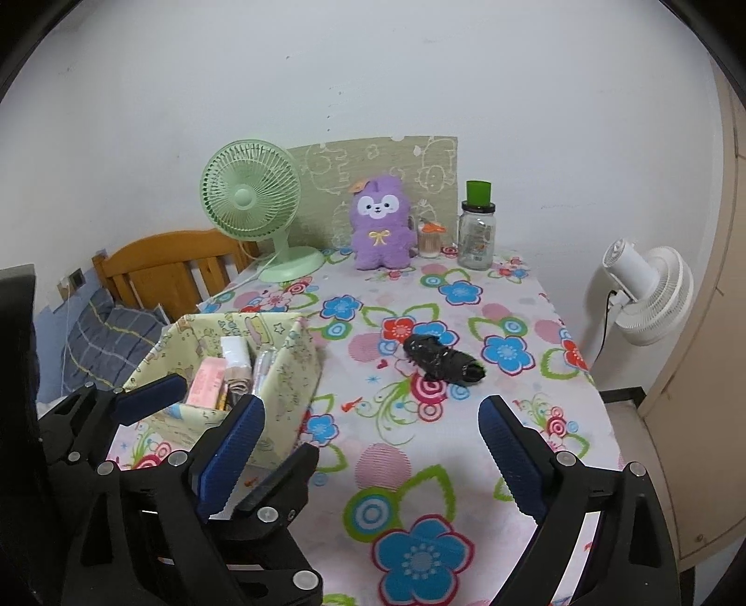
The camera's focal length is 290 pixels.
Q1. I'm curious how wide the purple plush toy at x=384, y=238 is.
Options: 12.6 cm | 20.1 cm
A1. 12.6 cm

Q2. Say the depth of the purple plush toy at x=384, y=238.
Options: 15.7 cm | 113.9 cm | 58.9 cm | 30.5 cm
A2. 58.9 cm

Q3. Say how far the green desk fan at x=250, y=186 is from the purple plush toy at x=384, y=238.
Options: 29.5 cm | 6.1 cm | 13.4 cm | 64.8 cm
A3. 29.5 cm

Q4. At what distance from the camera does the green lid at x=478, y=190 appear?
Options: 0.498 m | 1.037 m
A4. 0.498 m

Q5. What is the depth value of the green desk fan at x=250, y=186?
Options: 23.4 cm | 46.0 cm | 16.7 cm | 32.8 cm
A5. 46.0 cm

